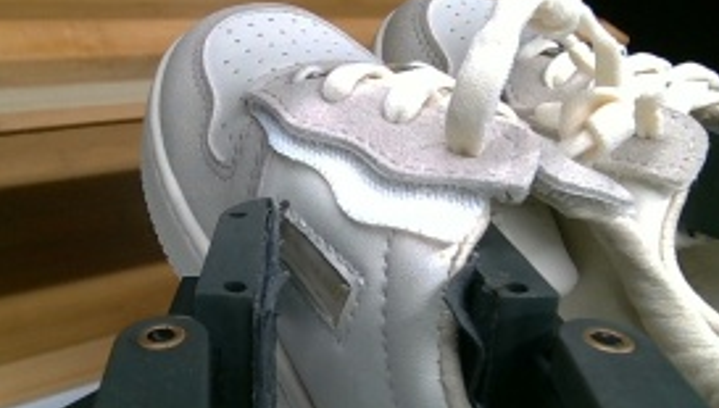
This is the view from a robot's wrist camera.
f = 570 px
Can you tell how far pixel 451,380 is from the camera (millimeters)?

82 millimeters from the camera.

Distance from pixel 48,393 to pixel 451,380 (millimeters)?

Approximately 254 millimeters.

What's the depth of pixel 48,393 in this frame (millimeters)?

Somewhere near 262 millimeters.

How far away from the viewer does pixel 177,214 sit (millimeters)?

Depth: 122 millimeters.

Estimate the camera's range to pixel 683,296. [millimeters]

Roughly 98 millimeters from the viewpoint.

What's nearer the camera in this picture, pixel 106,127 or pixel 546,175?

Pixel 546,175 is closest.

